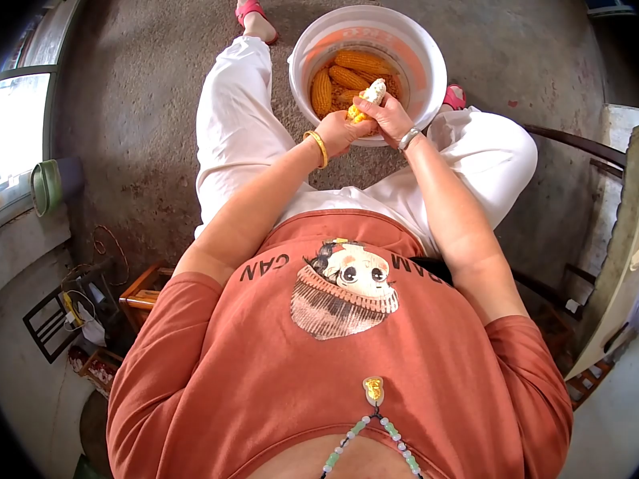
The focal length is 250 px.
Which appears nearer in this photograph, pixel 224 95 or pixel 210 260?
pixel 210 260

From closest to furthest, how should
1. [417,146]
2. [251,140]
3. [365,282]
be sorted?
[365,282] → [417,146] → [251,140]

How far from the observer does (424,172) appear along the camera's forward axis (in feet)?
1.12

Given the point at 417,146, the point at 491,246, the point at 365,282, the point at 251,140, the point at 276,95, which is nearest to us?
the point at 365,282

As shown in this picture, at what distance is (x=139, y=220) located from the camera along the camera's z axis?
88.2 cm

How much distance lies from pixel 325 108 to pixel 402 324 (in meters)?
0.59

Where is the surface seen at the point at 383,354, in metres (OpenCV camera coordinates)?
(0.046, 0.085, 0.164)

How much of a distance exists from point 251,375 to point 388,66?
729 mm

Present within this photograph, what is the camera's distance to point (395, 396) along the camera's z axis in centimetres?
14.2

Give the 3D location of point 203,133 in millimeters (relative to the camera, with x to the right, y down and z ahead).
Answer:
(-211, -190, 379)

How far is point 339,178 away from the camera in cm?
80.3

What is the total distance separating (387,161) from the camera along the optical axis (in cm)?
76.3

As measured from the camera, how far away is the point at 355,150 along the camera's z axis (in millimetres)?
758

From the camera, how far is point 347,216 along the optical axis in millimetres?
323

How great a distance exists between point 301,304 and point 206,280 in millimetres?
129

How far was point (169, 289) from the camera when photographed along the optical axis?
0.776ft

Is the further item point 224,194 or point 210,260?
point 224,194

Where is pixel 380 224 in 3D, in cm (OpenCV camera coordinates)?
(8.3, -2.0, 32.8)

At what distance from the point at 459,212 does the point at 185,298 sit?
35.5 cm

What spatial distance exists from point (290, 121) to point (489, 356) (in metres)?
0.79

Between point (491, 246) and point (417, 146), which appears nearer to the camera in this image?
point (491, 246)

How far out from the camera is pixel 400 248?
31.4cm

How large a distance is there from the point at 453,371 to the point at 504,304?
13.3 cm
